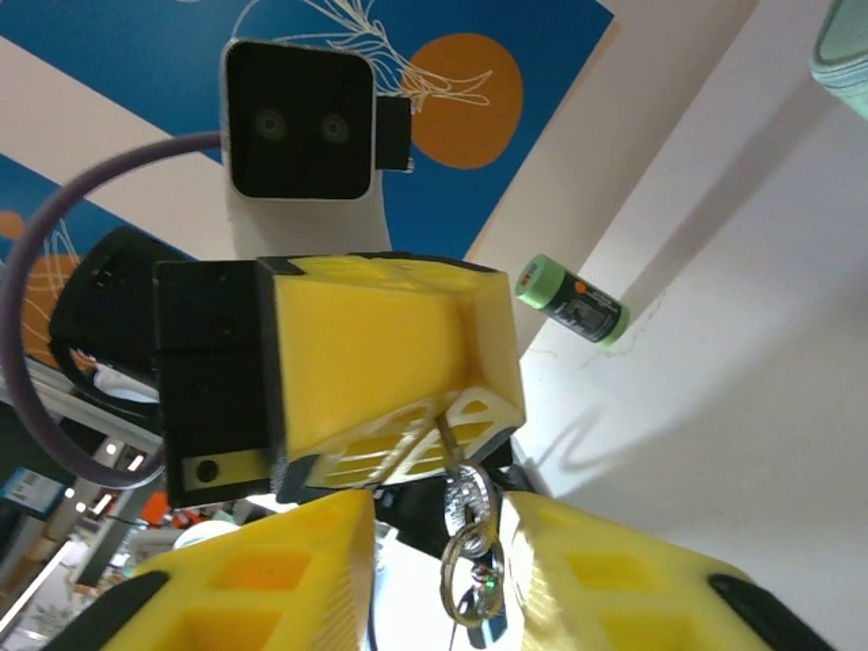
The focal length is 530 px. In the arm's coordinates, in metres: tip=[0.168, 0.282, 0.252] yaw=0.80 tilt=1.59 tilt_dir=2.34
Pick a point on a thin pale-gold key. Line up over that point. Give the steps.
Thin pale-gold key: pixel (448, 438)
Going straight down, the gripper lands at: (439, 516)
Gap right in the image: about 0.009 m
Gap up in the image: about 0.010 m
Image right, in the arm's axes = (cos(yaw), sin(yaw)) = (cos(0.80), sin(0.80)) = (0.697, 0.717)
Image up, in the arm's axes = (-sin(yaw), cos(yaw)) = (-0.717, 0.697)
Move = gap right * image right + gap up * image up = 0.009 * (0.697, 0.717) + 0.010 * (-0.717, 0.697) = (-0.001, 0.013) m
Target = tip + move = (0.168, 0.282) + (-0.001, 0.013) = (0.167, 0.295) m
Distance to move = sqrt((-0.001)^2 + 0.013^2) = 0.013 m
Lined up already (within 0.02 m)? 0.013 < 0.02, so yes
